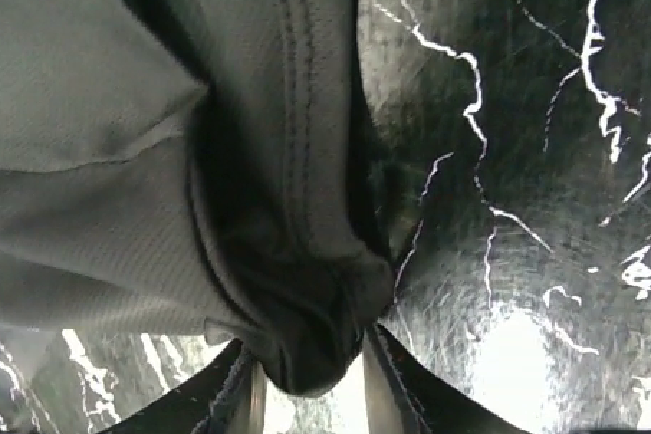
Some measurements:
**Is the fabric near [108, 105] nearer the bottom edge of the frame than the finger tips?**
no

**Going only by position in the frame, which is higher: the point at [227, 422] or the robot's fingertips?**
the robot's fingertips

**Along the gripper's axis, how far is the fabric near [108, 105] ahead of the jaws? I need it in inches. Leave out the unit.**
1.2

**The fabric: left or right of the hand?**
left

